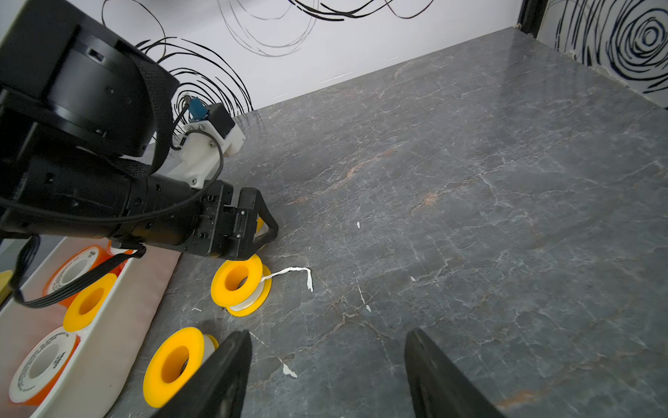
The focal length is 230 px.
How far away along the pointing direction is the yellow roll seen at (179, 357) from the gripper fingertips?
roughly 0.075 metres
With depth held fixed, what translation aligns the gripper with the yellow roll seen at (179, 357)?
left 0.140 metres, down 0.128 metres
